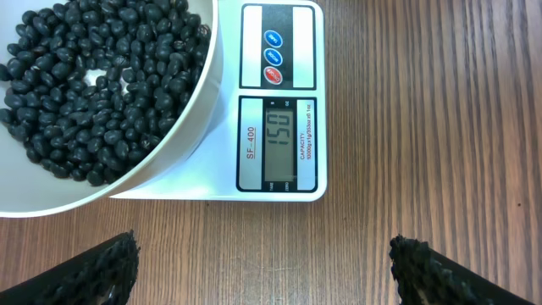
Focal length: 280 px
Q1. hey, in this photo is the bowl located at x=36, y=194 on the left or right side of the display located at x=279, y=117?
1: left
2: right
A1. 1

Q2. To reach the bowl located at x=36, y=194, does the scale located at x=257, y=161 need to go left or right, judging by the image?
1: right
2: left
A2. 2

Q3. I need to know whether the display located at x=279, y=117 is too wide for fingers that open to 0.04 m. Is it?
1: No
2: Yes
A3. 1

Q4. With respect to the display located at x=279, y=117, does the bowl located at x=36, y=194 appear down or up in the frame?
1: up
2: down
A4. 2

